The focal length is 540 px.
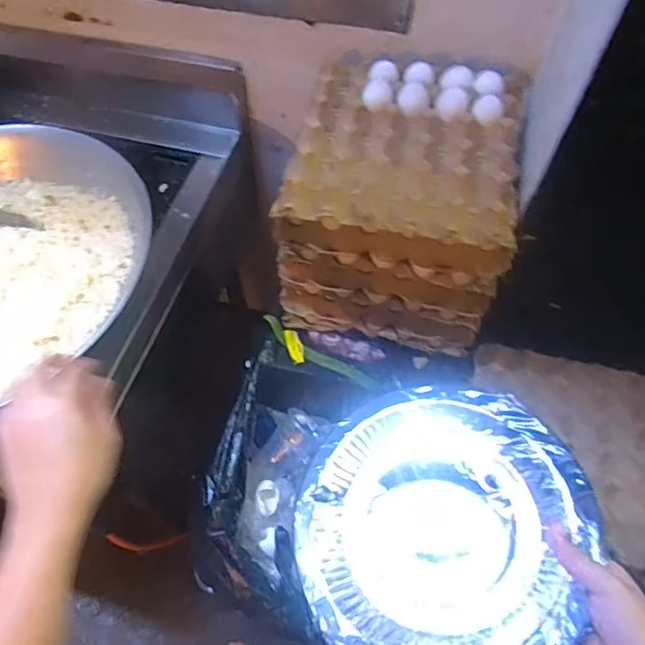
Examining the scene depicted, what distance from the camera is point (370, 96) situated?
28.65 inches

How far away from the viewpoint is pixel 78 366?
45.7 centimetres

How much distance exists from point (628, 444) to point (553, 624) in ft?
1.539

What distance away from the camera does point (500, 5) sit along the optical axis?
0.752 metres

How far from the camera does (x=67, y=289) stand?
703 millimetres

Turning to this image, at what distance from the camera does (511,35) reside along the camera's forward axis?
76.1cm

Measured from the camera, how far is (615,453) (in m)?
0.792

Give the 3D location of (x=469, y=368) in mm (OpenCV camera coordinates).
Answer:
(228, 71, 867)

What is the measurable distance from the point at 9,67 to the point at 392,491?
39.41 inches

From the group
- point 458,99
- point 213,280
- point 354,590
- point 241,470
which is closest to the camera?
point 354,590

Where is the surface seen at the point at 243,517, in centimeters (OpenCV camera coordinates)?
(-12.2, 29.9, 83.7)

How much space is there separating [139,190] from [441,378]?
0.531m

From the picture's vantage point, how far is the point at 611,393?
2.755ft

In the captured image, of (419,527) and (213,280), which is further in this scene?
(213,280)

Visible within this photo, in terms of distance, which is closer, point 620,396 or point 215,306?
point 620,396

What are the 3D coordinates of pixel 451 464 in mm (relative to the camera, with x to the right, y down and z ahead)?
(120, 133, 521)

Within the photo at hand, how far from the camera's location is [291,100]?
0.943 metres

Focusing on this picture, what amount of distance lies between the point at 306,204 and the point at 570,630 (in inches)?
19.08

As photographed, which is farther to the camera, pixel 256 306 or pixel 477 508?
pixel 256 306

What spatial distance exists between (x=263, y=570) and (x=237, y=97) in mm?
776

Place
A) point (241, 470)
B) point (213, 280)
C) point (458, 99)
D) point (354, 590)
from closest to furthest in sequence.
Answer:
point (354, 590) < point (458, 99) < point (241, 470) < point (213, 280)

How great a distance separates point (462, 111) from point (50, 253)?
593 millimetres

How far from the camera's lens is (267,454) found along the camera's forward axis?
0.907 metres
